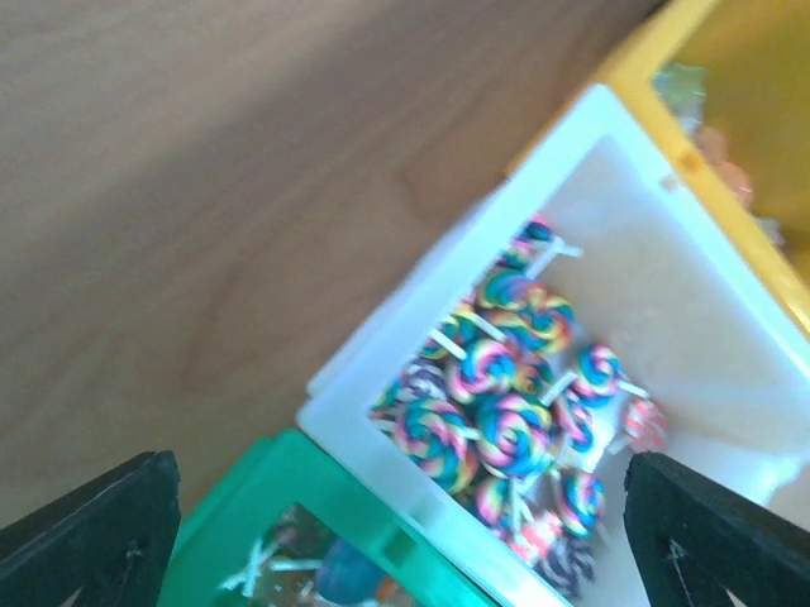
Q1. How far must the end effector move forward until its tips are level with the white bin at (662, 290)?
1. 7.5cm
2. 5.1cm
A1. 1

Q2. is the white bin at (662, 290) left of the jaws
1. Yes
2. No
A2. 2

